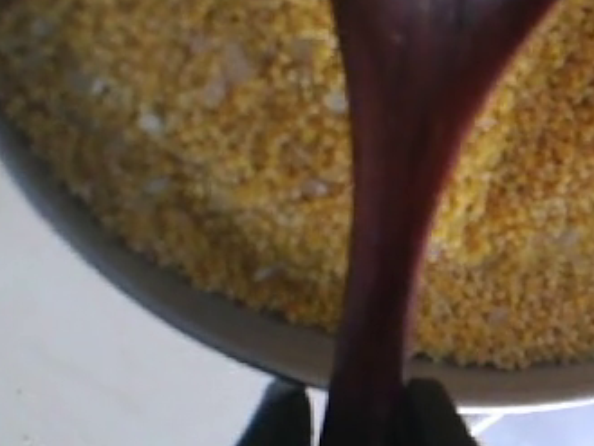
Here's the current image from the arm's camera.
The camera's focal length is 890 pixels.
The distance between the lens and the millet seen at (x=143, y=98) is 11.1 centimeters.
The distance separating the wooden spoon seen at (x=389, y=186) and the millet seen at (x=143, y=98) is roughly 3.4 centimeters.
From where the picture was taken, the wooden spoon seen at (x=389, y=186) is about 9.7 centimeters away.
